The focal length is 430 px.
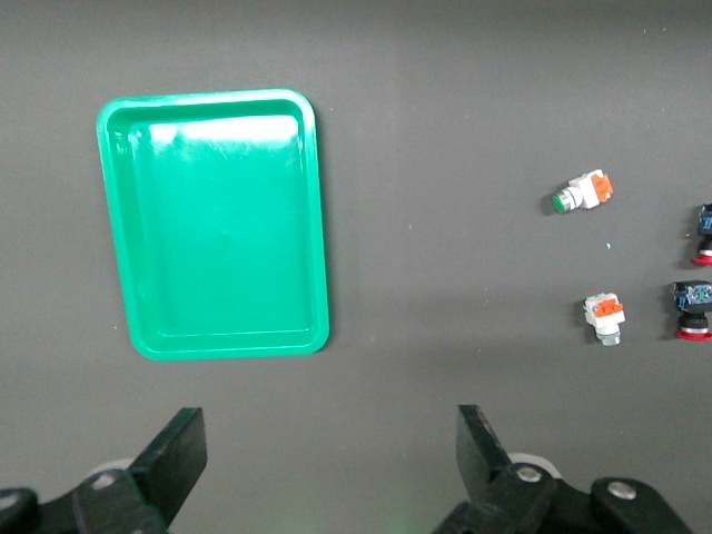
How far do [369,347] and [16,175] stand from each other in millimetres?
514

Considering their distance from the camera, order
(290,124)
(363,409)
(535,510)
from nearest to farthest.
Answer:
(535,510)
(290,124)
(363,409)

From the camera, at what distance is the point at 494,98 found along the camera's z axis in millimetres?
530

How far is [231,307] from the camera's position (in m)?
0.583

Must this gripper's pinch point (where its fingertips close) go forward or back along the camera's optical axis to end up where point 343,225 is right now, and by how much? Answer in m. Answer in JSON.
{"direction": "forward", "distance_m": 0.397}

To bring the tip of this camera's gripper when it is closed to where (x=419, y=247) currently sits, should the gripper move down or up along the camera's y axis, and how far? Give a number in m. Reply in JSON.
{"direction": "up", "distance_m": 0.094}

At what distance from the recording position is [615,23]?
1.679 ft

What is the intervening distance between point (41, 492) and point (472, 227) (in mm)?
741

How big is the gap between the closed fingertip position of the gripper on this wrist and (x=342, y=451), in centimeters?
50.2

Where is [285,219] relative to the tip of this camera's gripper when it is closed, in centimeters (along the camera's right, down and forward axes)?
(-8.6, -13.0, 39.5)

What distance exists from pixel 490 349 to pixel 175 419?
516 mm

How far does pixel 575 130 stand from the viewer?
53.6cm

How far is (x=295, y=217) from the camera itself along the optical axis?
1.834ft

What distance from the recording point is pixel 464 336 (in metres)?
0.590

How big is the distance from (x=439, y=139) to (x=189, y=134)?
315mm

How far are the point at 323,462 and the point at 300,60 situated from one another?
547mm

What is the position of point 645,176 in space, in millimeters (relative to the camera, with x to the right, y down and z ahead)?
(366, -122, 546)

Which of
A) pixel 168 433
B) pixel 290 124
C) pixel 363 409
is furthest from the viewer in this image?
pixel 363 409

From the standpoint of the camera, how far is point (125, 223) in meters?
0.539

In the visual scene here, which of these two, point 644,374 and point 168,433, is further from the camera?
point 644,374

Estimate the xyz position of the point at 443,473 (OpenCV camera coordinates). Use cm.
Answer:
(12.3, 29.6, 63.0)

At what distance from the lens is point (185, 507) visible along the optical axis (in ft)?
2.124

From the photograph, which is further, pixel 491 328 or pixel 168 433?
pixel 491 328

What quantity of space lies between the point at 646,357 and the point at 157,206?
0.693 m

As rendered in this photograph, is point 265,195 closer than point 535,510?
No

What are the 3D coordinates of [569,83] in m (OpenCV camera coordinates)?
(0.258, -0.231, 0.526)

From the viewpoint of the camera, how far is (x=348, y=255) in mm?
569
